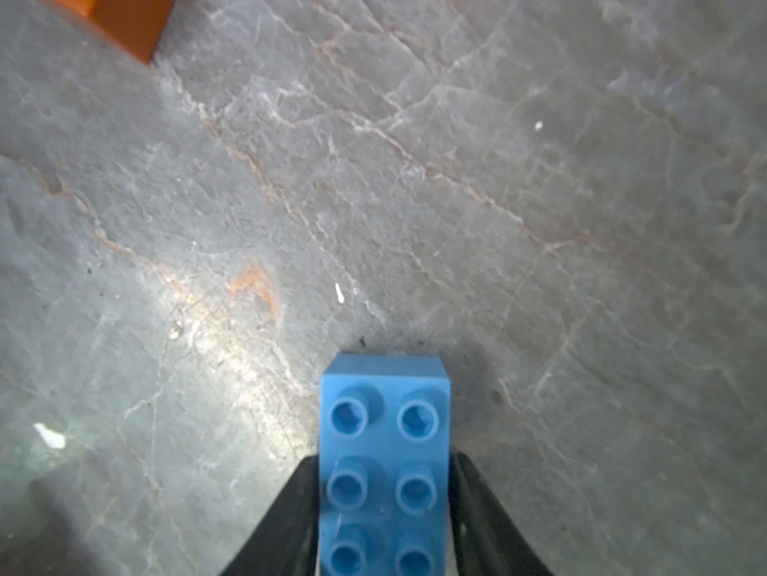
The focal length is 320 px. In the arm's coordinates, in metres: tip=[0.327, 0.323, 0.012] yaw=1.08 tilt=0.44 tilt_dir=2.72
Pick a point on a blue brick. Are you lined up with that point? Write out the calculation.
Blue brick: pixel (384, 449)
Where the gripper would land: (386, 471)
Gap right in the picture ≈ 0.000 m
Gap up in the picture ≈ 0.015 m
Picture right, in the arm's axes = (cos(yaw), sin(yaw)) = (cos(1.08), sin(1.08)) = (0.471, 0.882)
Picture up, in the arm's axes = (-sin(yaw), cos(yaw)) = (-0.882, 0.471)
Move = gap right * picture right + gap up * picture up = 0.000 * (0.471, 0.882) + 0.015 * (-0.882, 0.471) = (-0.013, 0.007) m
New position = tip + move = (0.327, 0.323) + (-0.013, 0.007) = (0.314, 0.330) m
Length of the move = sqrt((-0.013)^2 + 0.007^2) = 0.015 m
Lined up (within 0.02 m)? 0.015 < 0.02, so yes
